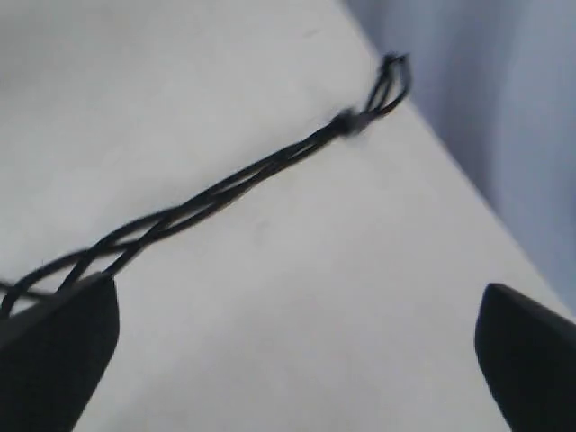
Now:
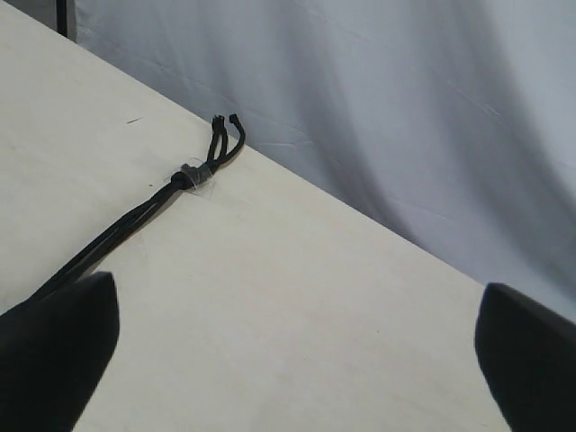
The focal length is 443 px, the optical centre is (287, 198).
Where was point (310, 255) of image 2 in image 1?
[440, 240]
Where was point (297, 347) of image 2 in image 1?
[410, 329]
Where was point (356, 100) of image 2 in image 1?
[518, 72]
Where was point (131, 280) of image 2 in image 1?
[282, 217]
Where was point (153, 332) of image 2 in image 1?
[293, 275]
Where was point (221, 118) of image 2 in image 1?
[390, 62]
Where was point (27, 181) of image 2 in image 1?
[205, 82]
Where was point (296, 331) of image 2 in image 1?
[412, 314]
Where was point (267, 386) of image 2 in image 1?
[378, 358]
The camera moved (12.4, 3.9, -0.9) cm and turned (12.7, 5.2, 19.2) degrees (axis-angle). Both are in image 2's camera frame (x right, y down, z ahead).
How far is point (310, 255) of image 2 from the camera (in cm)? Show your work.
In image 1: (440, 240)
Lens distortion: small
With the camera's turn undone = (440, 240) rotated by (-12.7, -5.2, -19.2) degrees = (423, 291)
Disparity in x = 423 - 310 = 113 px
Pixels from centre = 423 - 287 = 136 px
Depth = (focal length * move right - pixels from centre * move ahead) / disparity = (443 * 12.4 - 136 * (-0.9)) / 113 = (5493.2 - (-122.4)) / 113 = 5615.6 / 113 = 49.7 cm
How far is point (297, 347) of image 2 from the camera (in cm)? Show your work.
In image 1: (410, 329)
Lens distortion: small
With the camera's turn undone = (410, 329) rotated by (-12.7, -5.2, -19.2) degrees = (431, 392)
Disparity in x = 431 - 297 = 134 px
Pixels from centre = 431 - 287 = 144 px
Depth = (focal length * move right - pixels from centre * move ahead) / disparity = (443 * 12.4 - 144 * (-0.9)) / 134 = (5493.2 - (-129.6)) / 134 = 5622.8 / 134 = 42.0 cm
